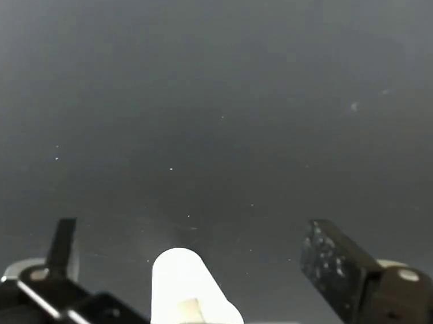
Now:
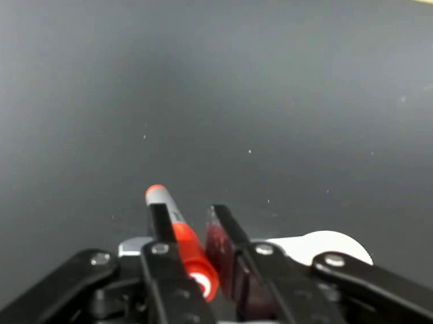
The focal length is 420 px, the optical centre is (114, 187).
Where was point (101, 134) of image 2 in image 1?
[10, 153]
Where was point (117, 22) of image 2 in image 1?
[14, 22]
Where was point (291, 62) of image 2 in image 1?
[227, 64]
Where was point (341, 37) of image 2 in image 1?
[293, 29]
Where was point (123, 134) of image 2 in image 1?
[34, 153]
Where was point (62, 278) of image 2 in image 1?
on the gripper
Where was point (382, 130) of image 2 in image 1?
[323, 140]
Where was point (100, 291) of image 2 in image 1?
on the gripper
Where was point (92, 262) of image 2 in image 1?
on the gripper
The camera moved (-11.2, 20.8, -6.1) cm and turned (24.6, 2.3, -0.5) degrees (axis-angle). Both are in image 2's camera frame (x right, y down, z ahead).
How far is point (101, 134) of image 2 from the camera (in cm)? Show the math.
Match in image 1: (10, 153)
Lens distortion: small
Without the rotation = (10, 153) rotated by (-24.6, -2.3, 0.5) degrees = (-16, 339)
Disparity in y = 339 − 134 = 205 px
Pixels from centre = 339 − 187 = 152 px
Depth = (focal length × move down − pixels from centre × move ahead) ÷ disparity = (420 × 20.8 − 152 × (-6.1)) ÷ 205 = (8736 − (-927.2)) ÷ 205 = 9663.2 ÷ 205 = 47.1 cm
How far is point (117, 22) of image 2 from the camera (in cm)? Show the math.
Match in image 1: (14, 22)
Lens distortion: small
Without the rotation = (14, 22) rotated by (-24.6, -2.3, 0.5) degrees = (4, 209)
Disparity in y = 209 − 22 = 187 px
Pixels from centre = 209 − 187 = 22 px
Depth = (focal length × move down − pixels from centre × move ahead) ÷ disparity = (420 × 20.8 − 22 × (-6.1)) ÷ 187 = (8736 − (-134.2)) ÷ 187 = 8870.2 ÷ 187 = 47.4 cm
